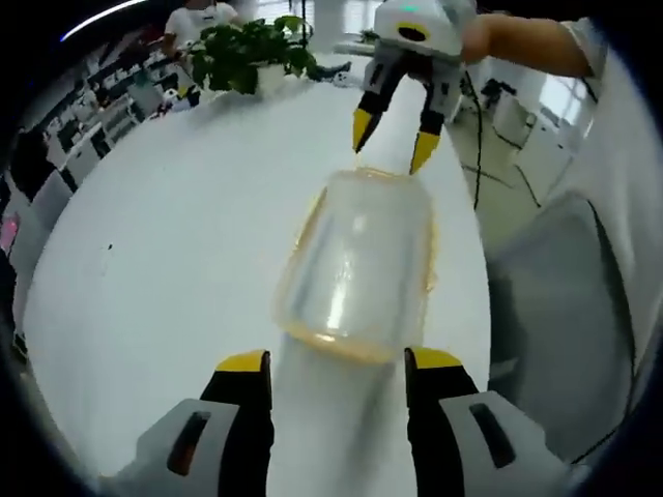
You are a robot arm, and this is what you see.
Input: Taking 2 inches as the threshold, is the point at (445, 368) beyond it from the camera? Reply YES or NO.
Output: YES
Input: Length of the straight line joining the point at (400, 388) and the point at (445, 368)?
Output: ~126 millimetres
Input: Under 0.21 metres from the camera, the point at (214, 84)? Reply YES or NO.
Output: NO
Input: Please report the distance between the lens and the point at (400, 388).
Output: ~173 millimetres
